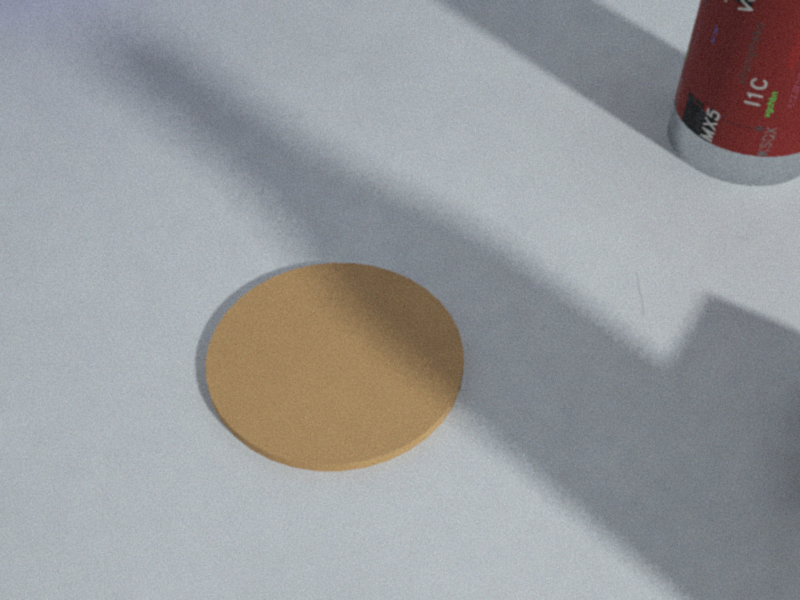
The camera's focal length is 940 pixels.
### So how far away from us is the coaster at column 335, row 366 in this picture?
0.308 meters

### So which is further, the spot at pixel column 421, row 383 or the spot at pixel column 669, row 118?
The spot at pixel column 669, row 118

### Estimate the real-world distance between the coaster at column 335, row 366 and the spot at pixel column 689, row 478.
0.116 meters

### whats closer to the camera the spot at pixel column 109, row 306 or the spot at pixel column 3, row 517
The spot at pixel column 3, row 517

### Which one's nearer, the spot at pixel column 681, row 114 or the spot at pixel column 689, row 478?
The spot at pixel column 689, row 478

